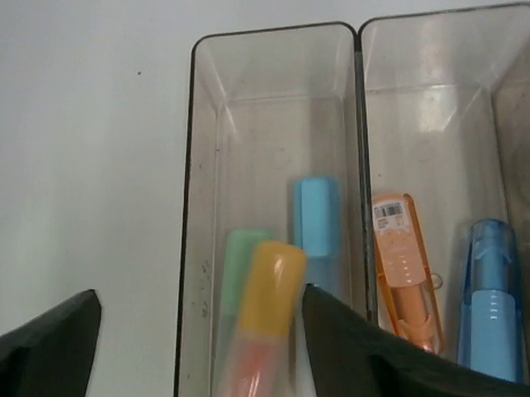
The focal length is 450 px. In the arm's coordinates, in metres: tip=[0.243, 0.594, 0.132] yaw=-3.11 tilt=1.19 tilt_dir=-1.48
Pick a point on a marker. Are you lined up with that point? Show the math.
Marker: at (258, 346)
Going straight down, the gripper lands at: (234, 327)
Error right in the picture: about 0.014 m
Error up in the picture: about -0.011 m
Picture right, in the arm's axes = (cos(yaw), sin(yaw)) = (cos(-3.11), sin(-3.11)) = (-1.000, -0.032)
Picture up, in the arm's axes = (-sin(yaw), cos(yaw)) = (0.032, -1.000)
Move = error right * picture right + error up * picture up = 0.014 * (-1.000, -0.032) + (-0.011) * (0.032, -1.000) = (-0.014, 0.011) m
Target = tip + move = (0.243, 0.594) + (-0.014, 0.011) = (0.229, 0.605) m
Distance to move = sqrt((-0.014)^2 + 0.011^2) = 0.018 m
Lined up (within 0.02 m)? 0.018 < 0.02, so yes
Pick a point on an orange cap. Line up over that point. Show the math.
Orange cap: at (278, 264)
Going straight down, the gripper lands at: (234, 327)
Error right in the picture: about 0.025 m
Error up in the picture: about 0.025 m
Picture right, in the arm's axes = (cos(yaw), sin(yaw)) = (cos(-3.11), sin(-3.11)) = (-1.000, -0.032)
Picture up, in the arm's axes = (-sin(yaw), cos(yaw)) = (0.032, -1.000)
Move = error right * picture right + error up * picture up = 0.025 * (-1.000, -0.032) + 0.025 * (0.032, -1.000) = (-0.024, -0.026) m
Target = tip + move = (0.243, 0.594) + (-0.024, -0.026) = (0.219, 0.568) m
Distance to move = sqrt((-0.024)^2 + (-0.026)^2) = 0.035 m
Lined up before moving (within 0.02 m)? 0.035 >= 0.02, so no
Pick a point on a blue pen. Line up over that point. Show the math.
Blue pen: at (490, 329)
Going straight down, the gripper lands at: (234, 327)
Error right in the picture: about 0.119 m
Error up in the picture: about -0.006 m
Picture right, in the arm's axes = (cos(yaw), sin(yaw)) = (cos(-3.11), sin(-3.11)) = (-1.000, -0.032)
Picture up, in the arm's axes = (-sin(yaw), cos(yaw)) = (0.032, -1.000)
Move = error right * picture right + error up * picture up = 0.119 * (-1.000, -0.032) + (-0.006) * (0.032, -1.000) = (-0.119, 0.002) m
Target = tip + move = (0.243, 0.594) + (-0.119, 0.002) = (0.124, 0.596) m
Distance to move = sqrt((-0.119)^2 + 0.002^2) = 0.119 m
Lined up before moving (within 0.02 m)? 0.119 >= 0.02, so no
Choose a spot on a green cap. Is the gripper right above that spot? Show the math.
Green cap: at (243, 241)
Going straight down, the gripper lands at: (234, 327)
Error right in the picture: about 0.006 m
Error up in the picture: about 0.047 m
Picture right, in the arm's axes = (cos(yaw), sin(yaw)) = (cos(-3.11), sin(-3.11)) = (-1.000, -0.032)
Picture up, in the arm's axes = (-sin(yaw), cos(yaw)) = (0.032, -1.000)
Move = error right * picture right + error up * picture up = 0.006 * (-1.000, -0.032) + 0.047 * (0.032, -1.000) = (-0.004, -0.047) m
Target = tip + move = (0.243, 0.594) + (-0.004, -0.047) = (0.239, 0.547) m
Distance to move = sqrt((-0.004)^2 + (-0.047)^2) = 0.047 m
Lined up (within 0.02 m)? 0.047 >= 0.02, so no
